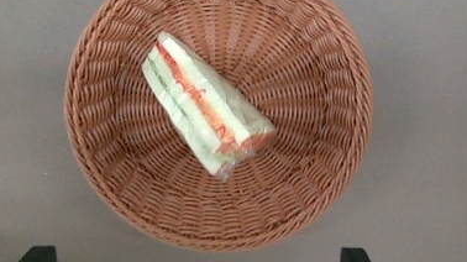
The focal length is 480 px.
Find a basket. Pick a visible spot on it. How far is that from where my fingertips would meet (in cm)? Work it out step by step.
Where the fingertips would meet: pixel (202, 254), depth ≈ 16.3 cm
Basket: pixel (320, 169), depth ≈ 49.2 cm
Forward = object depth − fingertip depth = 49.2 − 16.3 = 32.9 cm
Right of the fingertips ≈ 9.7 cm
Down from the fingertips ≈ 1.9 cm
Straight-line distance = √(forward² + right² + down²) = √(32.9² + 9.7² + 1.9²) = 34.4 cm
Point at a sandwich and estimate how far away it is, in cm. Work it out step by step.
Pixel: (205, 104)
Edges: (176, 127), (222, 78)
Size in the image = √((222 − 176)² + (127 − 78)²) = 67 px
Actual size ≈ 5.9 cm
Depth = focal length × actual size / size in the image = 480 × 5.9 / 67 = 42.3 cm
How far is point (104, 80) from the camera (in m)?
0.478
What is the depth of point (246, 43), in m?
0.475
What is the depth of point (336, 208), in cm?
54.0
